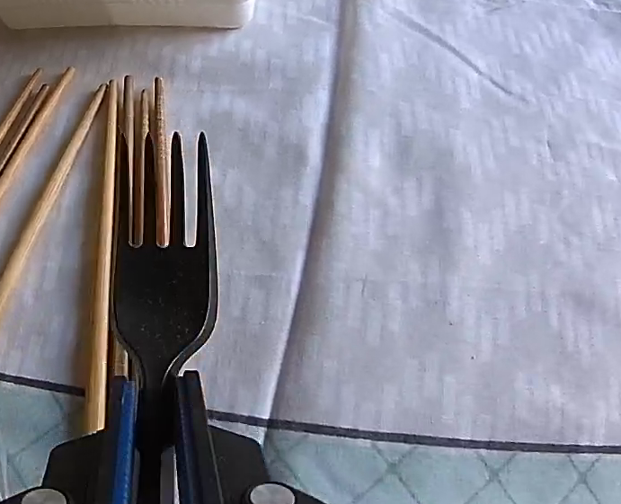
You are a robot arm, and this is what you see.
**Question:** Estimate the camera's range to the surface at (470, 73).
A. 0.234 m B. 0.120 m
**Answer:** A. 0.234 m

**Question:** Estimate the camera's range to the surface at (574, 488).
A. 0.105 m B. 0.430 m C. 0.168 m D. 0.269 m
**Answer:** C. 0.168 m

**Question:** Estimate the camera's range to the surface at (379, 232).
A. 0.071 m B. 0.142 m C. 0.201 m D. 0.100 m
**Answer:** C. 0.201 m

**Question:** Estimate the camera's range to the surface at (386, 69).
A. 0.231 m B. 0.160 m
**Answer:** A. 0.231 m

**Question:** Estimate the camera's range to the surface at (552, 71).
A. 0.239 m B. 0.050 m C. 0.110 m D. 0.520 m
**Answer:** A. 0.239 m

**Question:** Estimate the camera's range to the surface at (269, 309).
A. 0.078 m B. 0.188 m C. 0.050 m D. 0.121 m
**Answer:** B. 0.188 m

